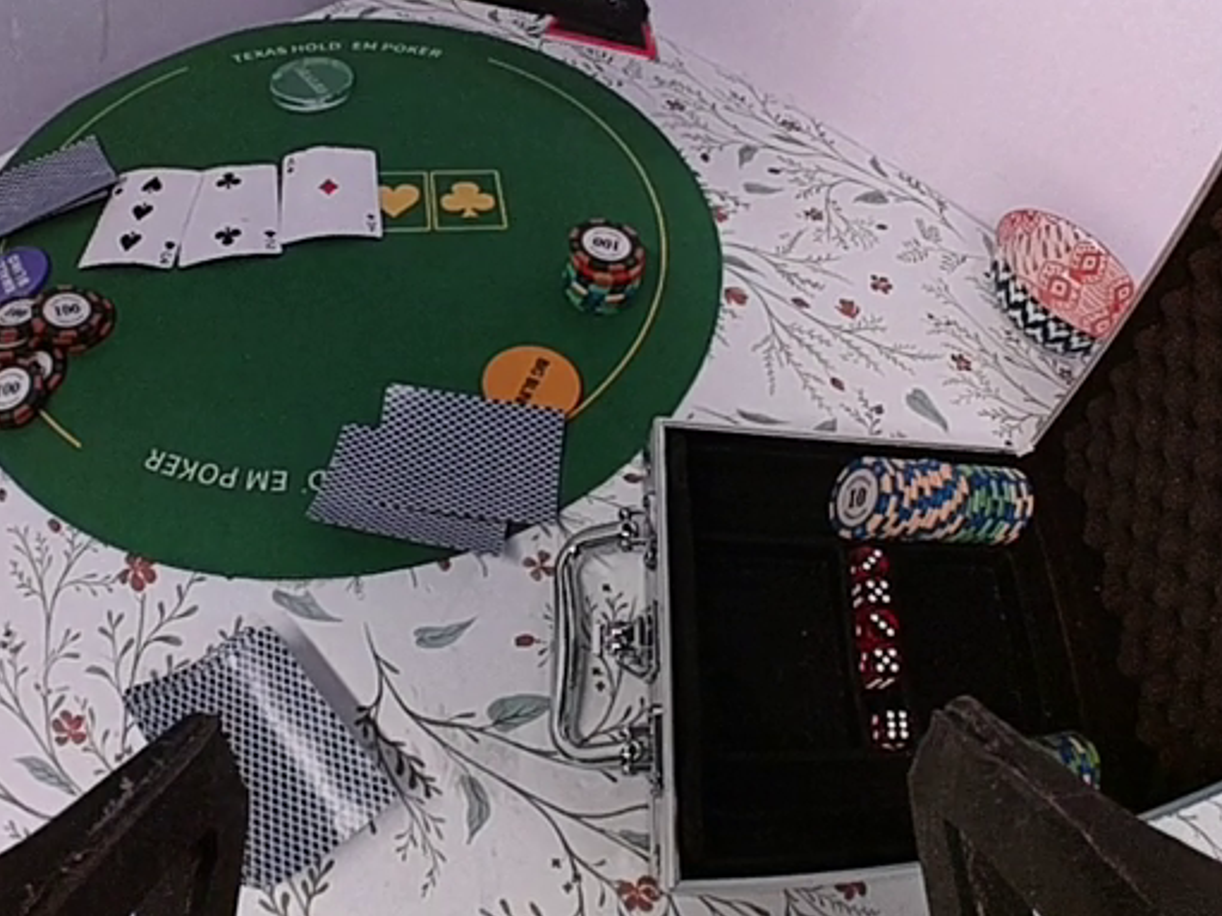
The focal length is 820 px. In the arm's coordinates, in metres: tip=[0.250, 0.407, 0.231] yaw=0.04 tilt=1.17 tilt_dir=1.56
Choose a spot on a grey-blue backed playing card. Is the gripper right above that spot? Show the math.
Grey-blue backed playing card: pixel (316, 788)
Spot straight below the gripper: (505, 884)
Error right in the picture ≈ -0.068 m
Error up in the picture ≈ 0.028 m
Picture right, in the arm's axes = (cos(yaw), sin(yaw)) = (cos(0.04), sin(0.04)) = (0.999, 0.040)
Picture up, in the arm's axes = (-sin(yaw), cos(yaw)) = (-0.040, 0.999)
Move = error right * picture right + error up * picture up = -0.068 * (0.999, 0.040) + 0.028 * (-0.040, 0.999) = (-0.069, 0.025) m
Goal = tip + move = (0.250, 0.407) + (-0.069, 0.025) = (0.181, 0.432) m
Length of the move = sqrt((-0.069)^2 + 0.025^2) = 0.073 m
Lined up (within 0.02 m)? 0.073 >= 0.02, so no
